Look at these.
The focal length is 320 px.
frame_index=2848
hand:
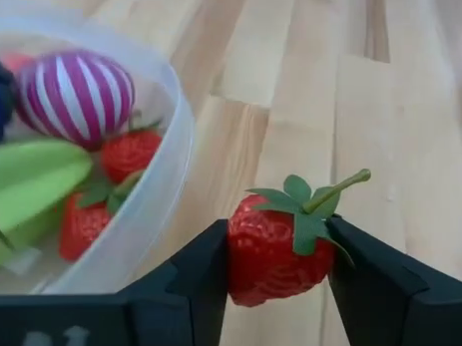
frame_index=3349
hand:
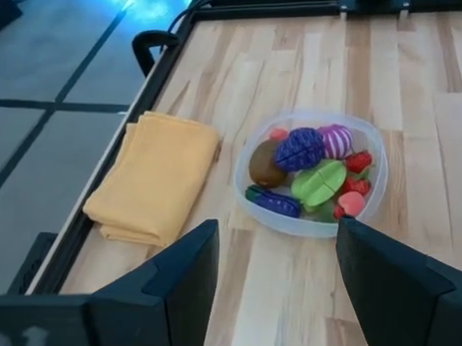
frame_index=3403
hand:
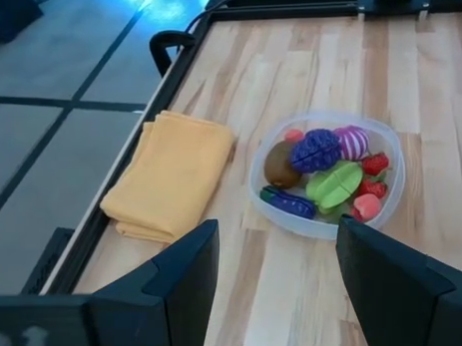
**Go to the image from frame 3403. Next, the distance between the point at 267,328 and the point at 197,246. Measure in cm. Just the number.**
29.4

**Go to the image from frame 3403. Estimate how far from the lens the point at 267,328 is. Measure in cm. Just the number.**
33.4

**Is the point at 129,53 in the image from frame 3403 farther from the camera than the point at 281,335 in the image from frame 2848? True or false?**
True

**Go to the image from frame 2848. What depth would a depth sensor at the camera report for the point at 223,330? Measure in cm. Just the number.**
14.2

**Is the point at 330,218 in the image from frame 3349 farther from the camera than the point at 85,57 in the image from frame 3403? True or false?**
False

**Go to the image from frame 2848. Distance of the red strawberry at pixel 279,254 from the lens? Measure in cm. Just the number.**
8.6

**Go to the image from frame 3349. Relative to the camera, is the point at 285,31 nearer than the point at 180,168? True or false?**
False

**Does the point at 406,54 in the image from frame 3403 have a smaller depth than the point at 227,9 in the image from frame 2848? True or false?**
False

